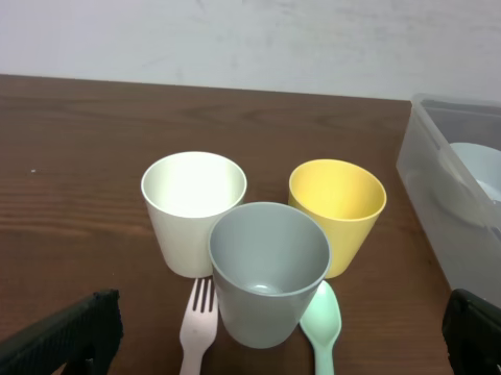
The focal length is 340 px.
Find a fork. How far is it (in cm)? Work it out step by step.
Position in the image: (199, 319)
Edges: (183, 324), (217, 330)
Apparent span = √((217 − 183)² + (330 − 324)²) = 35 px
Real span ≈ 2.5 cm
Distance = focal length × real span / apparent span = 340 × 2.5 / 35 = 24.3 cm
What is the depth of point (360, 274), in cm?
30.6
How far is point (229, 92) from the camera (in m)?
0.580
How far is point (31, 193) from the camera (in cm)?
33.8
